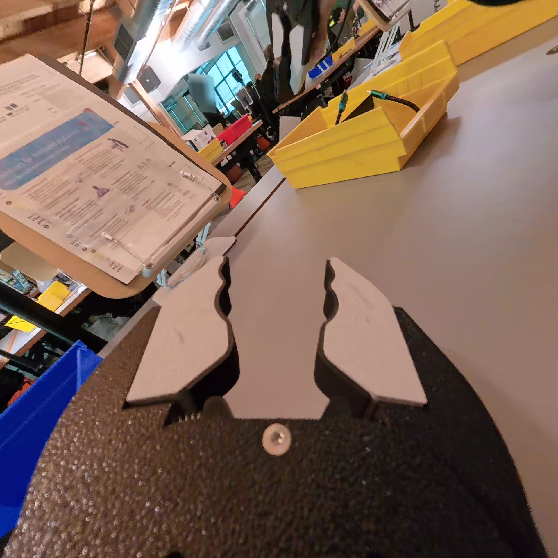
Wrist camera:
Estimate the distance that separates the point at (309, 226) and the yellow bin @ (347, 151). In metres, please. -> Approx. 0.143 m
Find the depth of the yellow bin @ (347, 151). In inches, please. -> Approx. 15.9 in
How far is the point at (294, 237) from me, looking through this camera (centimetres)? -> Approx. 41.7 cm
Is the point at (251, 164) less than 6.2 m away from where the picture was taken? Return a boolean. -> True
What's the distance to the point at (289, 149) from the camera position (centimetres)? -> Approx. 47.6 cm
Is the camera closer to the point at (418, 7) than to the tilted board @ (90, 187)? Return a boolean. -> False
